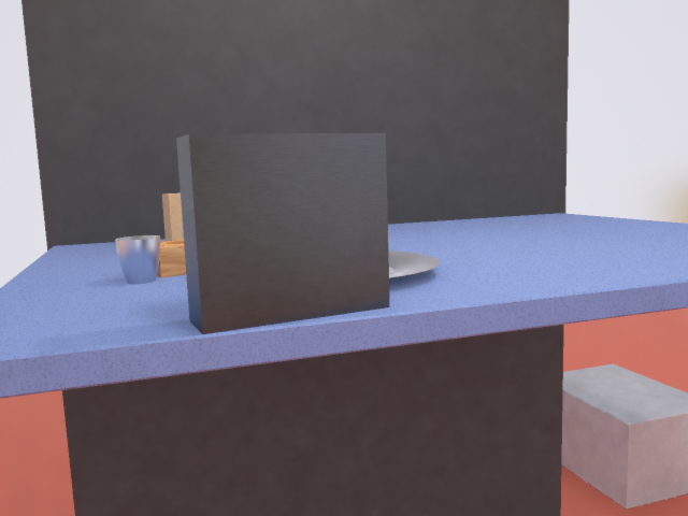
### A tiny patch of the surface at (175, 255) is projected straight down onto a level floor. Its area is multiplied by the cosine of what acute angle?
~90 deg

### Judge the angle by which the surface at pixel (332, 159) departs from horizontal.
~90 deg

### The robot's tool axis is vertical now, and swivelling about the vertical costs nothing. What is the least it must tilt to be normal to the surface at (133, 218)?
~90 deg

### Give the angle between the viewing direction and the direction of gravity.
~82 deg

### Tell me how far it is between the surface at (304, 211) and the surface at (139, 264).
~0.293m

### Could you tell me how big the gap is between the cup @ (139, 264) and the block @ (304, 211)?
~0.213m

